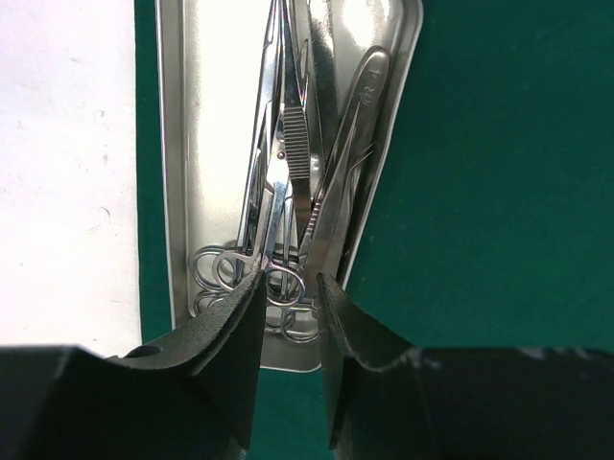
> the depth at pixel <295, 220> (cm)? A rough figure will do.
19 cm
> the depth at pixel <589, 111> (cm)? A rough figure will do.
16 cm
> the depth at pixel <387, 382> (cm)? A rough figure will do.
4 cm
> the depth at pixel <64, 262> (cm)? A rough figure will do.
22 cm
